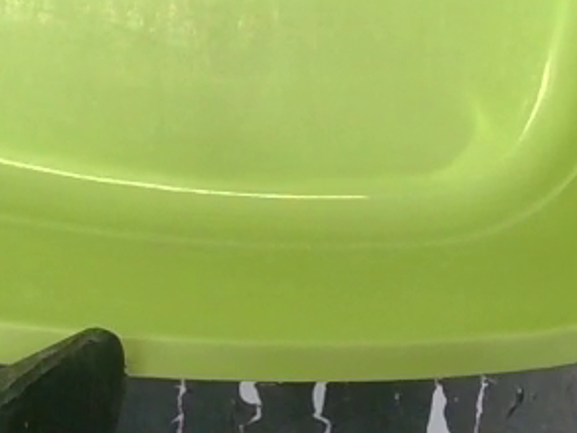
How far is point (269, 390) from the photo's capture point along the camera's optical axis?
0.311m

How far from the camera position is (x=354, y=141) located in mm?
243

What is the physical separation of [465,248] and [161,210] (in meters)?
0.081

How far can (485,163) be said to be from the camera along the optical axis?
0.797ft

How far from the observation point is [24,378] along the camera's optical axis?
0.390 feet

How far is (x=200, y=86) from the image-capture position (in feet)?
0.785

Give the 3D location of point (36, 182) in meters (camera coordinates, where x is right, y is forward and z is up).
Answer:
(-0.063, 0.232, 0.008)

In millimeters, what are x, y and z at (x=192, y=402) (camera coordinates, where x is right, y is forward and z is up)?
(-33, 315, -67)

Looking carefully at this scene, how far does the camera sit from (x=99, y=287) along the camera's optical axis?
0.611 ft

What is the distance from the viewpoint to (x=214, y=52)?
0.784ft

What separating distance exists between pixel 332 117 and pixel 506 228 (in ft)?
0.189

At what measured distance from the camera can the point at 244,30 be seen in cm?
23.9

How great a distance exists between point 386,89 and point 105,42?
0.076m

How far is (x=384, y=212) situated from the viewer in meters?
0.240

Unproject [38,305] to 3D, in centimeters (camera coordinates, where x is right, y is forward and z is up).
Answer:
(-4.7, 17.2, -1.7)

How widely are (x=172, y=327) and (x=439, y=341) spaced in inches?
2.05

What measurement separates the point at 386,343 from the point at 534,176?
93 millimetres
